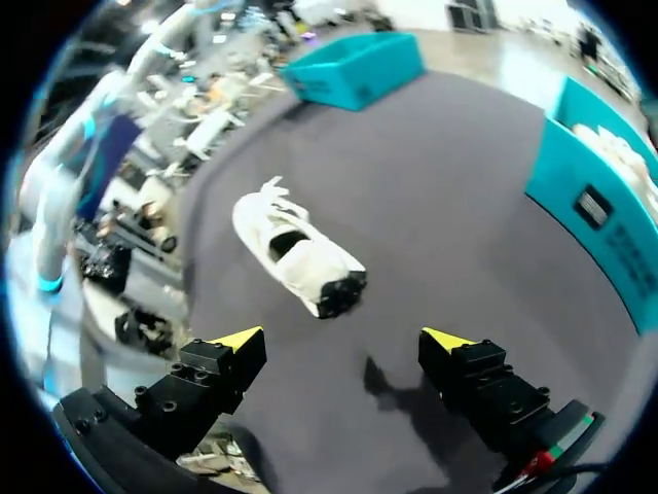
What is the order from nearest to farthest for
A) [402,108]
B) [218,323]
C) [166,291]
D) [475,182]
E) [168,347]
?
[475,182] → [218,323] → [402,108] → [166,291] → [168,347]

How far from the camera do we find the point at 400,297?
0.259 metres

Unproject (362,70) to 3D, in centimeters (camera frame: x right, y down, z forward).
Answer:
(4.5, -42.1, 36.7)

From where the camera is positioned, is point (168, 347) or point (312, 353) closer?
point (312, 353)

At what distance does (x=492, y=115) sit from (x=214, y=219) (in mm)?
724

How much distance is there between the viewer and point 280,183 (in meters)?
0.444

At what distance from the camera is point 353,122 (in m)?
0.440

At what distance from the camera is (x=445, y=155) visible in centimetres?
31.4

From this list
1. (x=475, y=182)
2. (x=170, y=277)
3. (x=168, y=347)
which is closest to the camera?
(x=475, y=182)

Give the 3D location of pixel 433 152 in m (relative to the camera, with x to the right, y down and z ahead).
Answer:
(0.157, -0.174, 0.325)

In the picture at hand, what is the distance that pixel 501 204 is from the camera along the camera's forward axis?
24.7 centimetres

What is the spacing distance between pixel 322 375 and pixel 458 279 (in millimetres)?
213

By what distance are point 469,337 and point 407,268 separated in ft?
0.390

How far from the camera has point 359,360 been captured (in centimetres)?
24.5

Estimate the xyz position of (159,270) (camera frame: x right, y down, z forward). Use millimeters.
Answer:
(-1376, 129, 1193)

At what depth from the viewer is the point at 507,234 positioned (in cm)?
23.0

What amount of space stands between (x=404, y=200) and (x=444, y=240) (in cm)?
8.9

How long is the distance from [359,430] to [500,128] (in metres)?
0.559

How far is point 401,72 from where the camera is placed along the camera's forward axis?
1.368 ft

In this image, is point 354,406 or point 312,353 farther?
point 312,353

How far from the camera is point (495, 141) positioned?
0.285 meters

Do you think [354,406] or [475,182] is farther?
[475,182]

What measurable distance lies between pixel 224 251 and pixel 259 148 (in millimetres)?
340
